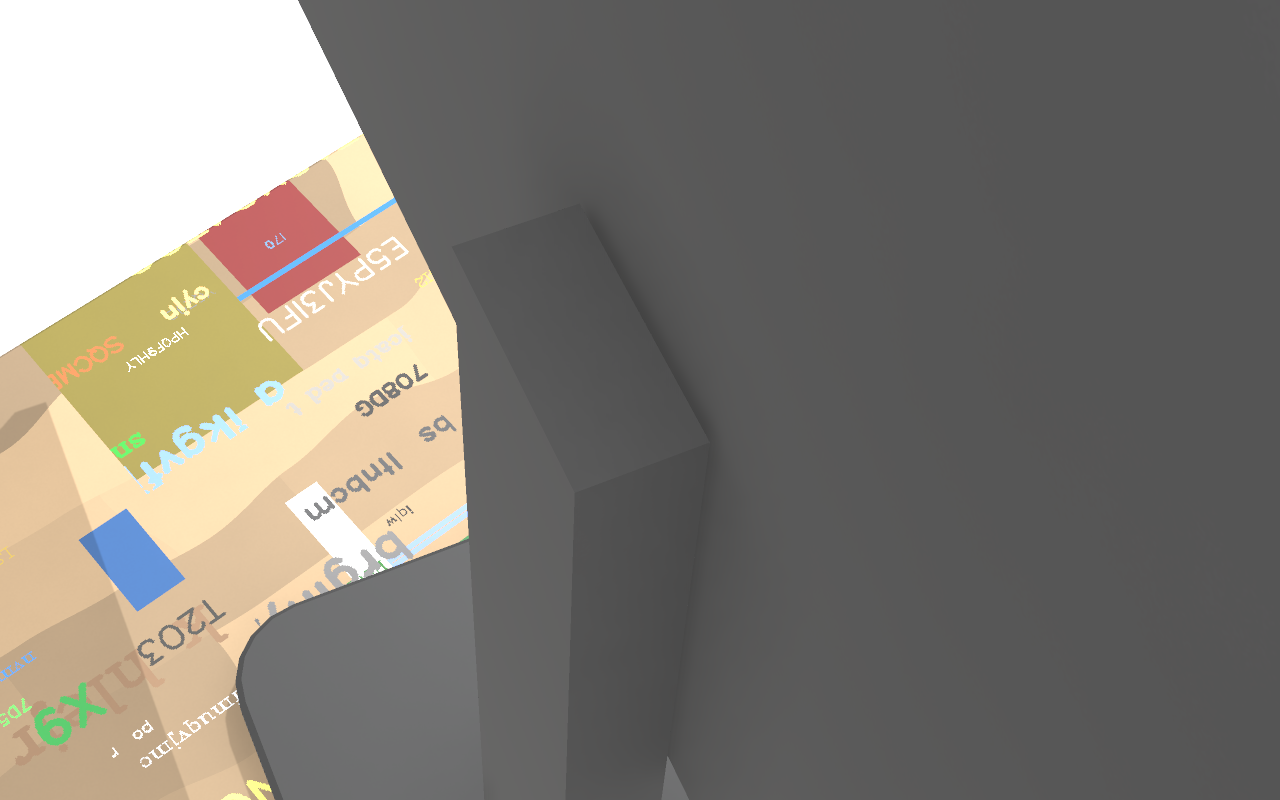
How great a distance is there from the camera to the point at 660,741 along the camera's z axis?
0.462 meters

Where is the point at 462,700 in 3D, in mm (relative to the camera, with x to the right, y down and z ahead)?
(-53, 89, 619)

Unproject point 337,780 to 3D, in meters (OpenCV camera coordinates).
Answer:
(-0.087, 0.110, 0.604)

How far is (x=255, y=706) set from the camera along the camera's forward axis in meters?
0.616

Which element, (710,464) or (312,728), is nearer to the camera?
(710,464)

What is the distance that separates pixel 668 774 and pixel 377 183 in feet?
0.799

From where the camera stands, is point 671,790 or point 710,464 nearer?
point 710,464

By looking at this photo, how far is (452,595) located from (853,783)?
30.2cm

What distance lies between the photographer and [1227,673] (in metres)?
0.214

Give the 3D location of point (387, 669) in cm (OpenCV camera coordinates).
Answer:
(-7.5, 8.0, 62.4)

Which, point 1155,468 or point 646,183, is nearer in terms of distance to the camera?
point 1155,468

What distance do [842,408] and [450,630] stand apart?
0.355 metres

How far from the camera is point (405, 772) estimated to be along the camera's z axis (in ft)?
1.990

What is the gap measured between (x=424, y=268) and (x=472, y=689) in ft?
0.532

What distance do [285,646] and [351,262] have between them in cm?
14.9

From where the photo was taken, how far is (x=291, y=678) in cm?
62.1

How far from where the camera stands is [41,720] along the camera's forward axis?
2.038 feet

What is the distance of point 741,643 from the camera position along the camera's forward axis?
0.386m

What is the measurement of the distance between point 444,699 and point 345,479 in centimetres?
8.8

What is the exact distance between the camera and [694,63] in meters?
0.302

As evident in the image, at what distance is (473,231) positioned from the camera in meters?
0.481

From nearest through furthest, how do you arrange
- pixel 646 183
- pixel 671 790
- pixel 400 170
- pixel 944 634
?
pixel 944 634, pixel 646 183, pixel 400 170, pixel 671 790

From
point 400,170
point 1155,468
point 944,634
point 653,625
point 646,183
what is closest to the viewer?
point 1155,468
